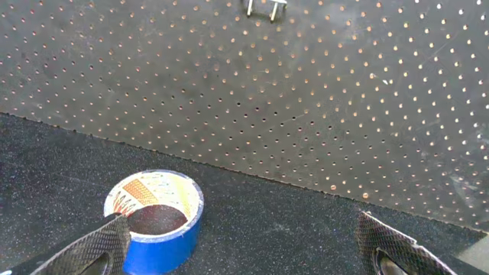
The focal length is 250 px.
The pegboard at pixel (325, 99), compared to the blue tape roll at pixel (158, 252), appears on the right side in the image.
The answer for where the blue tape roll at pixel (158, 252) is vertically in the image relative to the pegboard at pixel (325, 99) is down.
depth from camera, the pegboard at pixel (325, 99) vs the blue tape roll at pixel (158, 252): farther
